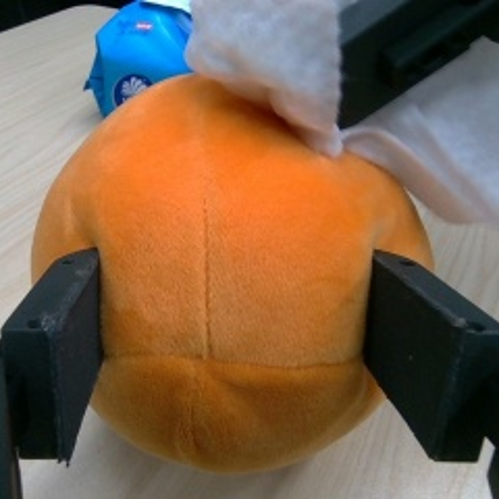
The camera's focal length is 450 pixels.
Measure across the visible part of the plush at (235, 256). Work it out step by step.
Actual span ≈ 6.9 cm
Edges: (138, 444), (297, 138)
Span in pixels = √((297 − 138)² + (444 − 138)²) = 345 px
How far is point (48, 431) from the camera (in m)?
0.068
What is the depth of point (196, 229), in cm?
8.1
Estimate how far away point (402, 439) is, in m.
0.167
